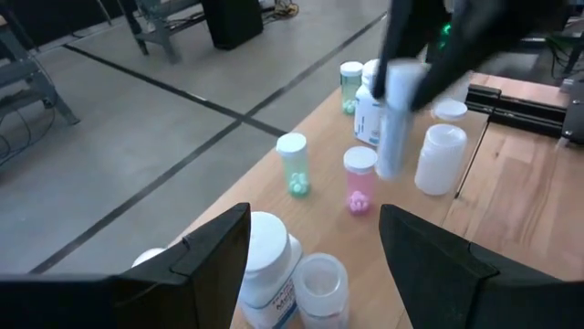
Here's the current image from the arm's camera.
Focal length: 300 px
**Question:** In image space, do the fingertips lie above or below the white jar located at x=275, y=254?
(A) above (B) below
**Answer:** (A)

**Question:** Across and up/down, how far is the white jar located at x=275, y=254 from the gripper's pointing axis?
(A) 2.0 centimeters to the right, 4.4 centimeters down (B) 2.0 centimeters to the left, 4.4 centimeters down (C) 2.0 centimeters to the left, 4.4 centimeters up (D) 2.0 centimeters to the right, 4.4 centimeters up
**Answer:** (B)

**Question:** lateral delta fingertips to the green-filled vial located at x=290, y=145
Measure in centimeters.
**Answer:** 1.3 centimeters to the left

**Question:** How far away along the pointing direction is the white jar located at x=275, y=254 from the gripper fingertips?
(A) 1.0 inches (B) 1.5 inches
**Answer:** (B)

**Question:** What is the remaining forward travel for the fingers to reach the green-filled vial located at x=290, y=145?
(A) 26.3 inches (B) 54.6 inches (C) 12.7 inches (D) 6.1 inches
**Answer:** (D)

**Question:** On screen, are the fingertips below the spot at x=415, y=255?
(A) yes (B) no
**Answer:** (B)

